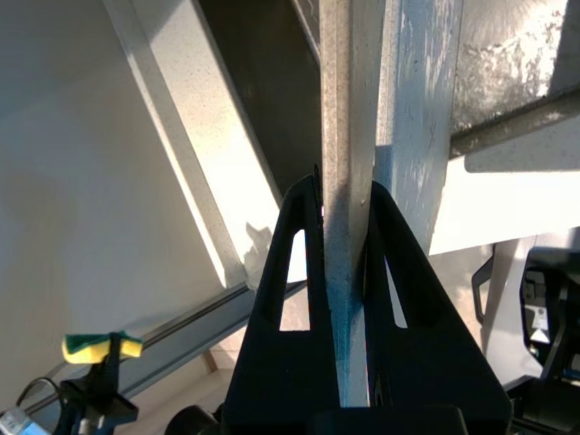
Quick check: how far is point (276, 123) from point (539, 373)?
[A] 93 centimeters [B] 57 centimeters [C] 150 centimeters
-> A
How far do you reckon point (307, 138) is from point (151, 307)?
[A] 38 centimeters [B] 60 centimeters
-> A
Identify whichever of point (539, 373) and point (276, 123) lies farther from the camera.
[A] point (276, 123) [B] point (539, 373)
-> B
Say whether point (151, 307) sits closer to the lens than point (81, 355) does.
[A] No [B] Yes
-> A
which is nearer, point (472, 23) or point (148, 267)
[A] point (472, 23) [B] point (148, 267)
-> A
